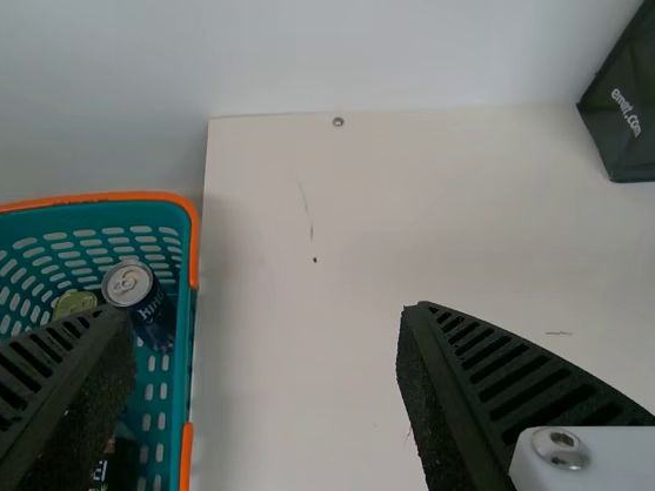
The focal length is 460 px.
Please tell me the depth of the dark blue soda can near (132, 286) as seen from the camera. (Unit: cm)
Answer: 48.3
